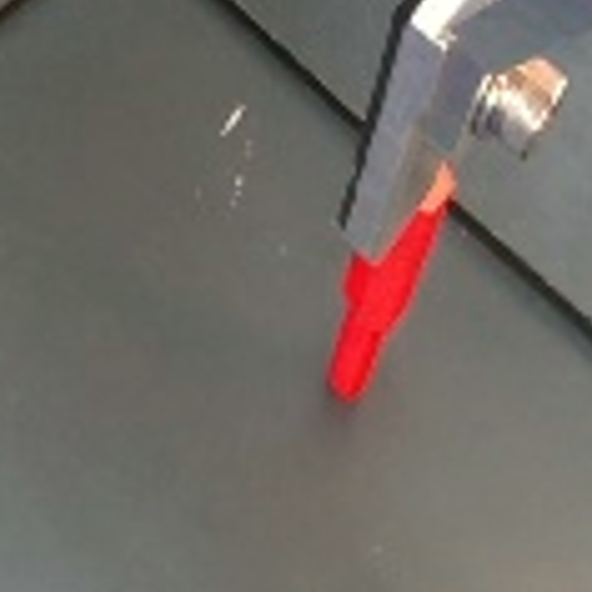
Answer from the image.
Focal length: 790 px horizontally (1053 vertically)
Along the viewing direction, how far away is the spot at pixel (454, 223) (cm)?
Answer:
Around 36.9 centimetres.
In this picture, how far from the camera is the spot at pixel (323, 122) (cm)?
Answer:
Around 38.2 centimetres.
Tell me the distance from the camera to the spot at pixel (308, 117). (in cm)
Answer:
Around 38.1 centimetres.
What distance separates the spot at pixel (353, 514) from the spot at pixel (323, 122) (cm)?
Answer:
Around 14.4 centimetres.
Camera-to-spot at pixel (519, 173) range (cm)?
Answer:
Around 35.3 centimetres.
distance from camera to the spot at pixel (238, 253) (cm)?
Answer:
Around 34.4 centimetres.
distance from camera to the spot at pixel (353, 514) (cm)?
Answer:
Around 30.7 centimetres.
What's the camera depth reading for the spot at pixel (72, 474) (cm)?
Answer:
Around 29.3 centimetres.
